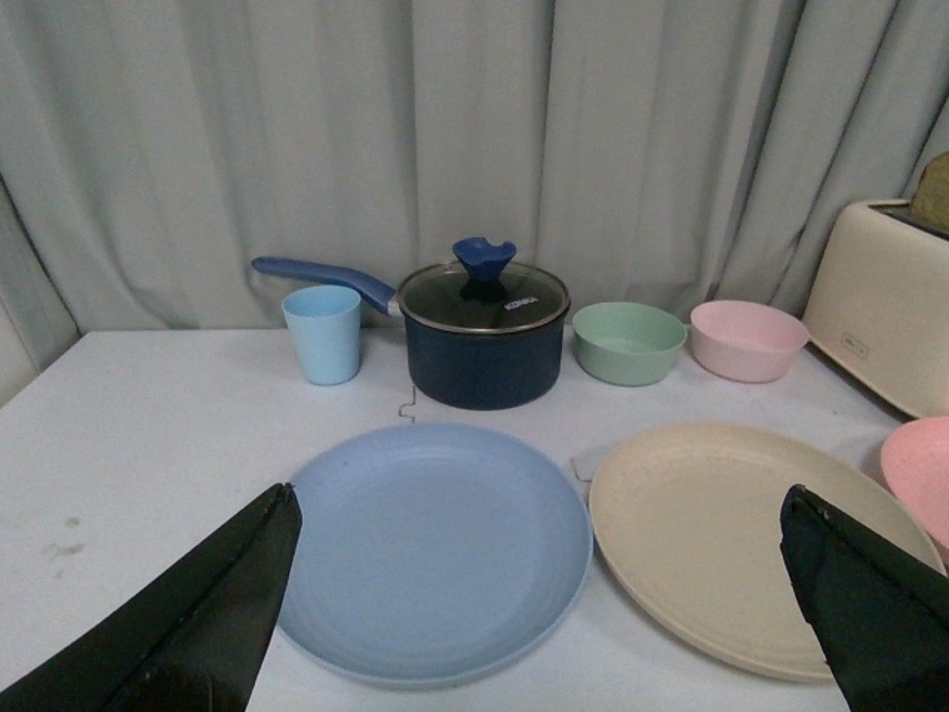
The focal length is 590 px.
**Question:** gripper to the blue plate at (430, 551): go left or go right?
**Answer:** Left

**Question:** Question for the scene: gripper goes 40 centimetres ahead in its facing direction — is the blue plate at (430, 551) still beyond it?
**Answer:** Nope

